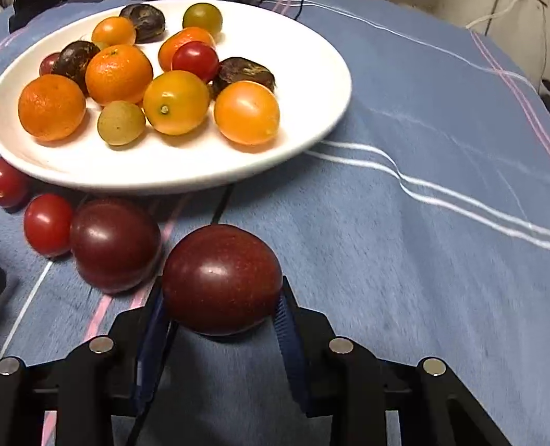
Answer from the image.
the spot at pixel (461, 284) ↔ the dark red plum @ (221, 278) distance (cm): 14
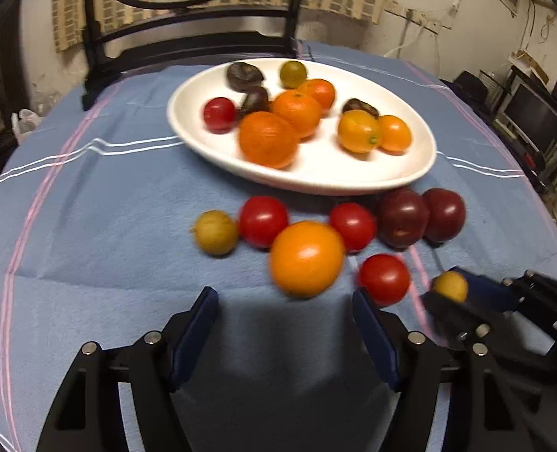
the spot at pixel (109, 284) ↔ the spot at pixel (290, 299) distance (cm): 11
